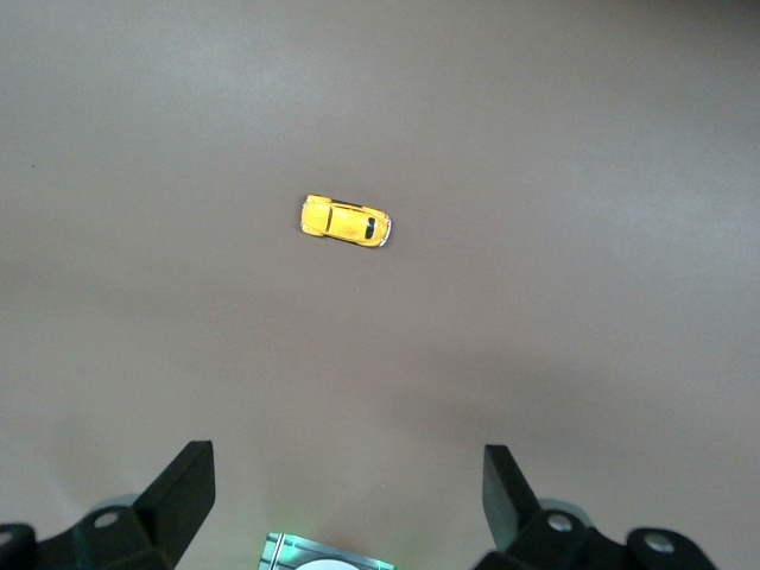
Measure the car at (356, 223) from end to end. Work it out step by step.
Actual size ≈ 10.9 cm
Edge pixels: (302, 212), (390, 231)
Size in the image = √((390 - 302)² + (231 - 212)²) = 90 px
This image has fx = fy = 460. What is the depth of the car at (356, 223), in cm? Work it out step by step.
Depth = focal length × actual size / size in the image = 460 × 10.9 / 90 = 55.7 cm
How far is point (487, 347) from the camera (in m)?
0.606
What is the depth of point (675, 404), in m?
0.616
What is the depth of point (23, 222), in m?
0.584
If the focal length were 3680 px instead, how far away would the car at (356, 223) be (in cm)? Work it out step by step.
Depth = focal length × actual size / size in the image = 3680 × 10.9 / 90 = 445.7 cm
